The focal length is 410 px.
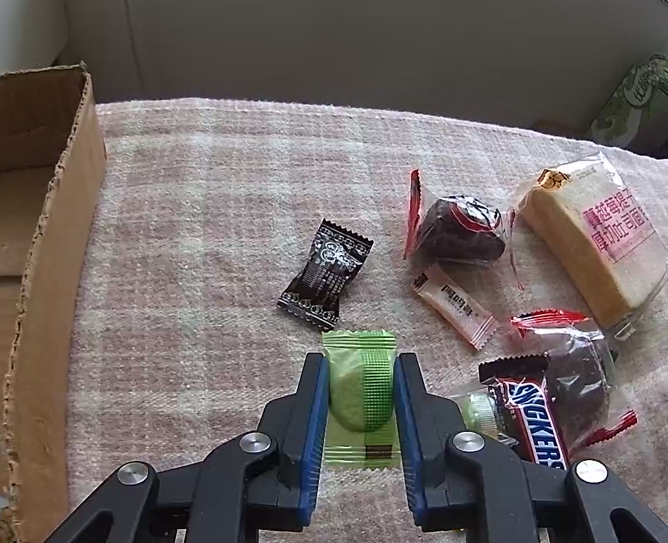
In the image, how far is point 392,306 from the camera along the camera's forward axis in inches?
7.75

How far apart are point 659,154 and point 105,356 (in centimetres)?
112.5

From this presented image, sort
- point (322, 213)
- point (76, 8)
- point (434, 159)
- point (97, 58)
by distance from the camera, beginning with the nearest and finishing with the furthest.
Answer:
point (322, 213)
point (434, 159)
point (76, 8)
point (97, 58)

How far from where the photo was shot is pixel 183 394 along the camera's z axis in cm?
15.6

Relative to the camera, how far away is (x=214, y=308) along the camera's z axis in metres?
0.178

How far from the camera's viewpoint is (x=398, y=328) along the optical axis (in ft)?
0.628

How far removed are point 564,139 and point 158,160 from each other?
1.119 ft

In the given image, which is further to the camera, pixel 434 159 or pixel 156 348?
pixel 434 159

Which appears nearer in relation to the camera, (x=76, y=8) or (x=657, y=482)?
(x=657, y=482)

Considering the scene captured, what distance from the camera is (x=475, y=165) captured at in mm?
268

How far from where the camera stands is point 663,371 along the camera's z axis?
0.676 ft

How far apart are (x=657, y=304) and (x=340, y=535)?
27.9cm

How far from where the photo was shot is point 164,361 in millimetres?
160

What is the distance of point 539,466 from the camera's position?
7.1 cm

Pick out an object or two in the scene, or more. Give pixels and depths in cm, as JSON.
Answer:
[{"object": "box", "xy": [60, 245], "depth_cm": 13.2}, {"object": "cloth", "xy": [238, 192], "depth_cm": 21.4}]

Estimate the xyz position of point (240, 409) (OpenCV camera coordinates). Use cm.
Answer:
(-3.9, 5.6, 15.7)

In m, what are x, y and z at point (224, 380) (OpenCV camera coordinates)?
(-0.046, 0.046, 0.162)

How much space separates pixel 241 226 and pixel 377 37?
1.756 feet
